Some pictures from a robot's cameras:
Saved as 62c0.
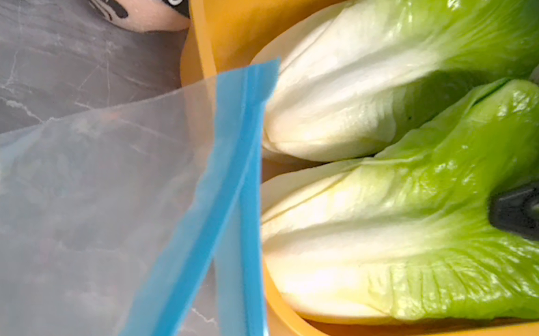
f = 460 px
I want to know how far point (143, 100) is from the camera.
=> 33.3 centimetres
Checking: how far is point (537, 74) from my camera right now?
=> 41.1 centimetres
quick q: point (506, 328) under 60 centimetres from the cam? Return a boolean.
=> True
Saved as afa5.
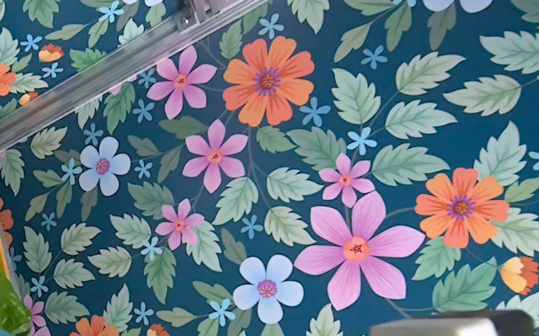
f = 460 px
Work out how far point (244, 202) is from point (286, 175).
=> 6.5 centimetres
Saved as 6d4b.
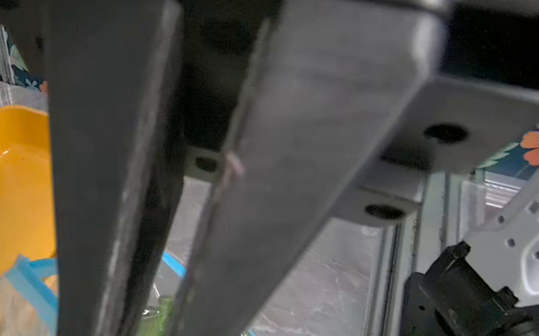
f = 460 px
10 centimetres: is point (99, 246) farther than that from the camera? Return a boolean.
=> False
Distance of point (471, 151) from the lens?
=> 10.6 centimetres
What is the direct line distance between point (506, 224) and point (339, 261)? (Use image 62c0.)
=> 7.5 centimetres
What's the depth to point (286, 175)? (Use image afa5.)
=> 69.8 centimetres
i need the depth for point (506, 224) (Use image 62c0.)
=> 27.8 centimetres
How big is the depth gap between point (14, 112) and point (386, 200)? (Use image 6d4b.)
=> 50.0 centimetres
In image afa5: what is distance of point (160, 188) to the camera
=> 69.8 centimetres
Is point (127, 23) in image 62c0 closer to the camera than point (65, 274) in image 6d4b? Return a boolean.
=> False
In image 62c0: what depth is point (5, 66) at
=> 29.8 centimetres
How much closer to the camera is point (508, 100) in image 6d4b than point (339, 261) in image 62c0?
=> 18.1 centimetres
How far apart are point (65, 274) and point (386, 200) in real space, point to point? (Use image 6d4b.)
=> 7.4 centimetres
